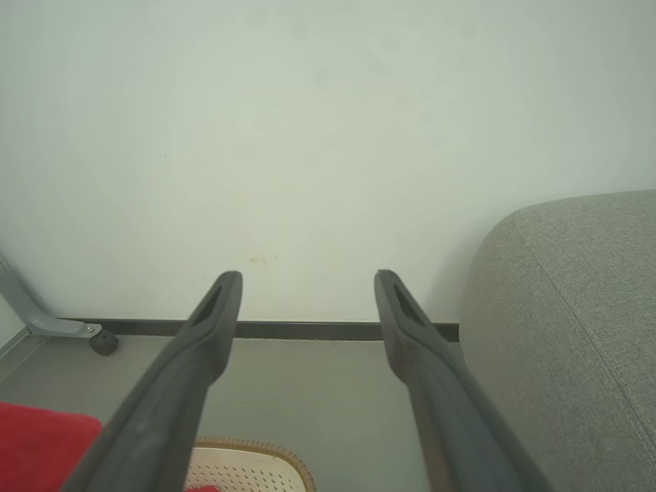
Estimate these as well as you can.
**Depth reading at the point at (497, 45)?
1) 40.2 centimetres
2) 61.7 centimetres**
1)

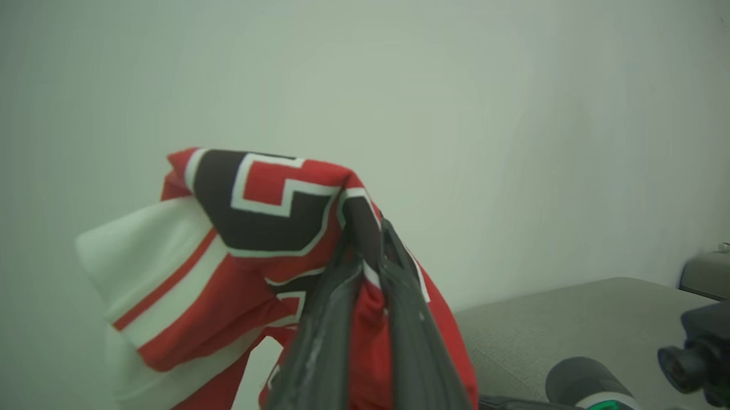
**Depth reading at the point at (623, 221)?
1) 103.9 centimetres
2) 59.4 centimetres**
1)

